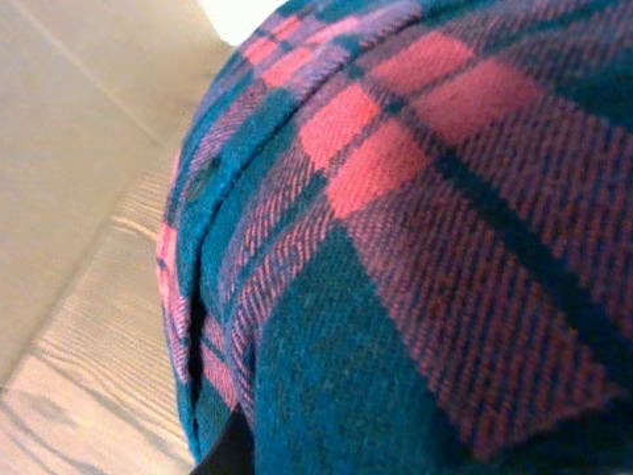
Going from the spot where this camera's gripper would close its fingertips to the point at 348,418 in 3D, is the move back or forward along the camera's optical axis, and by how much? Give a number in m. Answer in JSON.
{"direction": "back", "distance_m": 0.043}

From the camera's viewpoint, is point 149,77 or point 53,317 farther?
point 149,77

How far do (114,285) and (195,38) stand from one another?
38.6 cm

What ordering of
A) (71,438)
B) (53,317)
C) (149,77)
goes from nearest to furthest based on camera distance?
(71,438) < (53,317) < (149,77)

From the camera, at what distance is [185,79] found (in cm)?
64.8

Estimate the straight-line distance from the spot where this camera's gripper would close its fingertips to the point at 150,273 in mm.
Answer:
475

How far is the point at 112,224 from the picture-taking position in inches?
23.14

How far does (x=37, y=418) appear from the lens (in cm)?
48.4

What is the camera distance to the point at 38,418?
1.585ft

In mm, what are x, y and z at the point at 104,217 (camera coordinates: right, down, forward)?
(-295, -28, 588)

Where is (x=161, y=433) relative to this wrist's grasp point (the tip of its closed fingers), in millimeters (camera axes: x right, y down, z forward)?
(-154, 164, 332)

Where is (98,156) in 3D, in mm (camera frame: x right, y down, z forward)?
(-288, -107, 556)

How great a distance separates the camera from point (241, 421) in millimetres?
69

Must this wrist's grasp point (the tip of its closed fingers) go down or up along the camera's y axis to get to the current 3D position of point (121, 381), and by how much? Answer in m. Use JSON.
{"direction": "down", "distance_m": 0.127}

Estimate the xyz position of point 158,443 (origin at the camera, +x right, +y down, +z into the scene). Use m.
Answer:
(-0.158, 0.207, 0.423)

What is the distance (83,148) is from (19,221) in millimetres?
117

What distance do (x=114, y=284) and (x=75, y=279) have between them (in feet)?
0.233

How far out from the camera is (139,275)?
20.92 inches

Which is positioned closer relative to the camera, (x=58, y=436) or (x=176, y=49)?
(x=58, y=436)

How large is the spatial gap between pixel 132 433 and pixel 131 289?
0.168 meters

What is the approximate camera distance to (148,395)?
0.451 meters

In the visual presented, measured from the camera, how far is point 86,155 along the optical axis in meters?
0.541

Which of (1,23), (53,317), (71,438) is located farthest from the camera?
(53,317)

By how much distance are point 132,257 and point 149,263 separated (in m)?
0.033

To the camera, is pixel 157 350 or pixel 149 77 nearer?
pixel 157 350

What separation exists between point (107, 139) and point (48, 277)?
0.195 metres

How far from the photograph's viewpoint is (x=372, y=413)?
5.0 centimetres
